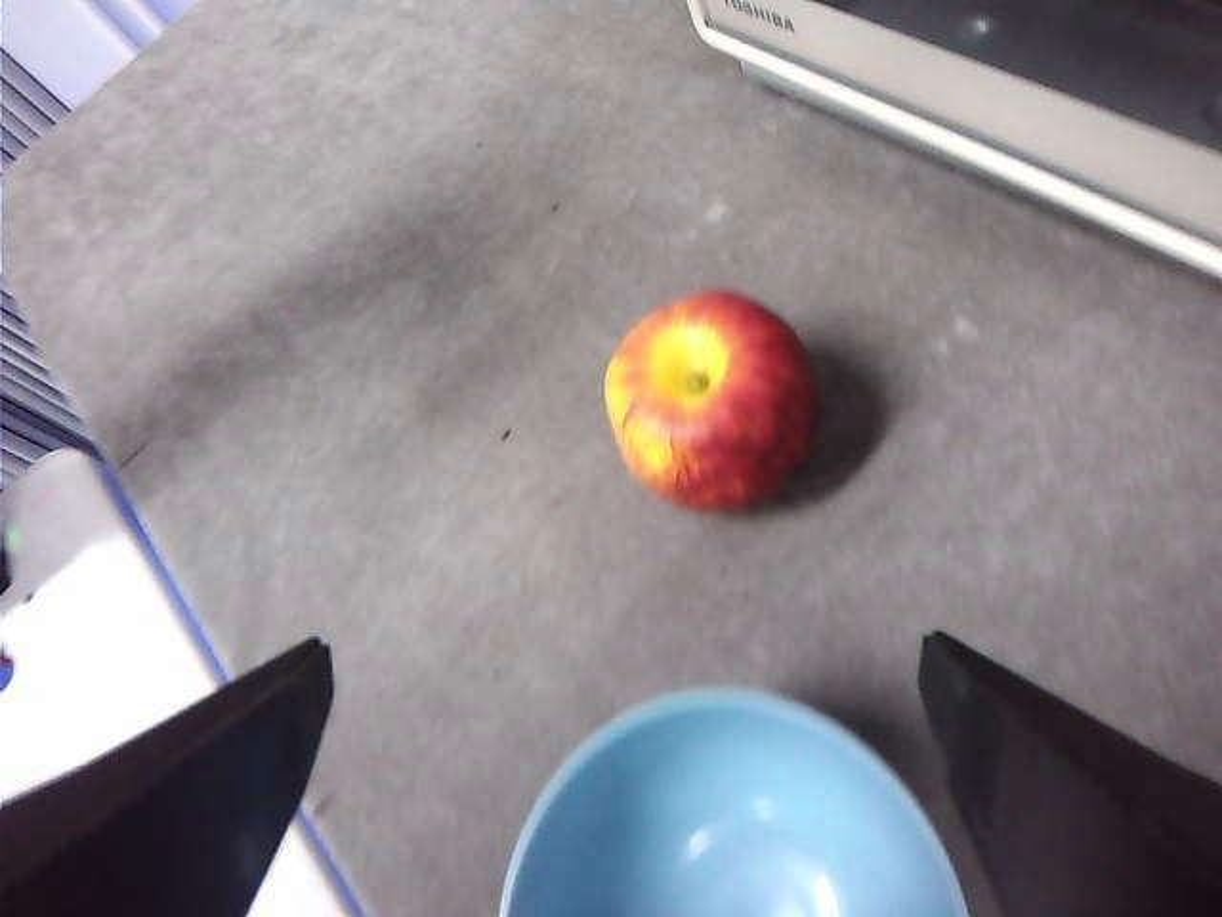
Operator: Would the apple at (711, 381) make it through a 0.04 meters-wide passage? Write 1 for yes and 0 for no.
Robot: 0
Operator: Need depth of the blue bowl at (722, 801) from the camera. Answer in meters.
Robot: approx. 0.269 meters
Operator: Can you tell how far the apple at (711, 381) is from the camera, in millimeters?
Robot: approx. 279 millimeters
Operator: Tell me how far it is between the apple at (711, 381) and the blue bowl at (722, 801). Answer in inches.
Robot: approx. 5.2 inches
